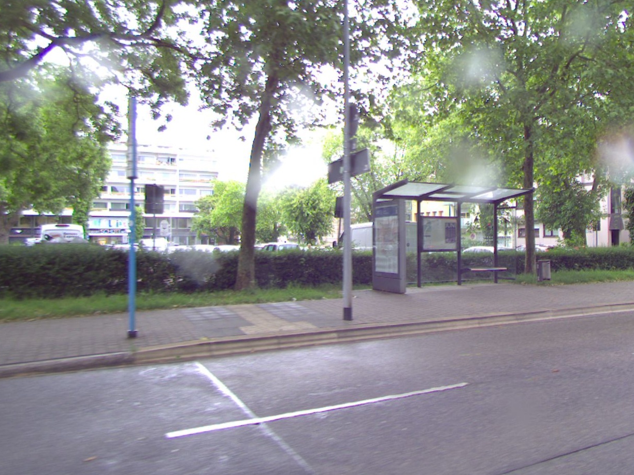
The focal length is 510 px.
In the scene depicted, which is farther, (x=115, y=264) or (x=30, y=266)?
(x=115, y=264)

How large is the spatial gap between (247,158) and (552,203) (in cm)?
2044

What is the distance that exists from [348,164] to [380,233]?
4523mm

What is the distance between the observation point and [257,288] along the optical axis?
12.6m

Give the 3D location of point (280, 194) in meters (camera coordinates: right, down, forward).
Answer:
(-4.43, -5.14, 64.90)

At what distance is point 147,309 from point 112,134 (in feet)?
54.5

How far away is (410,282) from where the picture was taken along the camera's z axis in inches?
573

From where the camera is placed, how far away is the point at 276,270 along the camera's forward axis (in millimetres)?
14801

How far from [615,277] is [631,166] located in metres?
7.46

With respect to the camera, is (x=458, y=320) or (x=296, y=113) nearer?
(x=458, y=320)

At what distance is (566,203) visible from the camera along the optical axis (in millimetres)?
25875

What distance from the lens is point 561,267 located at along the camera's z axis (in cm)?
1660

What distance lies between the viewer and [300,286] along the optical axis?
13.0 metres

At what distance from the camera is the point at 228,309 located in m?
9.87

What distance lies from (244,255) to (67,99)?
16849 mm

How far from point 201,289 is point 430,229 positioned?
663 centimetres

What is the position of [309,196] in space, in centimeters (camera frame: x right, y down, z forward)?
(-77, -476, 6134)

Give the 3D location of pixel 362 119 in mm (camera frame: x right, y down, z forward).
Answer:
(1230, -3034, 13497)

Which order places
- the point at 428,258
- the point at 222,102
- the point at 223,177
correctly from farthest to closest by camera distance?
the point at 223,177
the point at 428,258
the point at 222,102

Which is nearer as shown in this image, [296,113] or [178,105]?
[296,113]

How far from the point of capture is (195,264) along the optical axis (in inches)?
547

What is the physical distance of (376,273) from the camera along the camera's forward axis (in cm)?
1372

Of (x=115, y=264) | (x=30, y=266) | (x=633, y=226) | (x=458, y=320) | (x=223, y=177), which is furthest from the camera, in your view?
(x=223, y=177)
